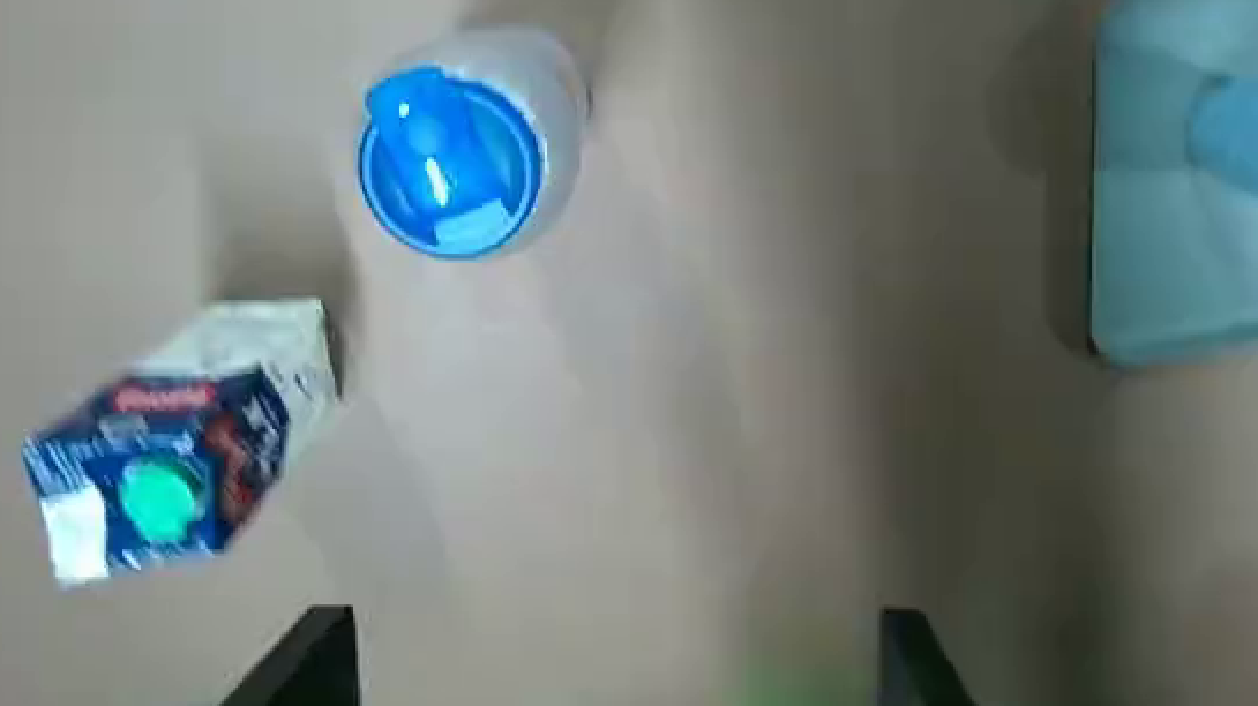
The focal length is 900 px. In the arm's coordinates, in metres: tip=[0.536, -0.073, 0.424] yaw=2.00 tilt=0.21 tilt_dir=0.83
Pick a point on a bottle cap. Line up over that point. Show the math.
Bottle cap: pixel (453, 164)
Going straight down, the gripper lands at: (611, 198)
Error right in the image: about -0.052 m
Error up in the image: about 0.056 m
Image right, in the arm's axes = (cos(yaw), sin(yaw)) = (cos(2.00), sin(2.00)) = (-0.416, 0.909)
Image up, in the arm's axes = (-sin(yaw), cos(yaw)) = (-0.909, -0.416)
Move = error right * image right + error up * image up = -0.052 * (-0.416, 0.909) + 0.056 * (-0.909, -0.416) = (-0.029, -0.071) m
Target = tip + move = (0.536, -0.073) + (-0.029, -0.071) = (0.507, -0.144) m
Distance to move = sqrt((-0.029)^2 + (-0.071)^2) = 0.077 m
Lined up already (within 0.02 m)? 0.077 >= 0.02, so no
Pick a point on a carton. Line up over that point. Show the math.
Carton: pixel (178, 469)
Going straight down, the gripper lands at: (611, 198)
Error right in the image: about -0.195 m
Error up in the image: about -0.083 m
Image right, in the arm's axes = (cos(yaw), sin(yaw)) = (cos(2.00), sin(2.00)) = (-0.416, 0.909)
Image up, in the arm's axes = (-sin(yaw), cos(yaw)) = (-0.909, -0.416)
Move = error right * image right + error up * image up = -0.195 * (-0.416, 0.909) + (-0.083) * (-0.909, -0.416) = (0.157, -0.143) m
Target = tip + move = (0.536, -0.073) + (0.157, -0.143) = (0.693, -0.216) m
Distance to move = sqrt(0.157^2 + (-0.143)^2) = 0.212 m
Lined up already (within 0.02 m)? 0.212 >= 0.02, so no
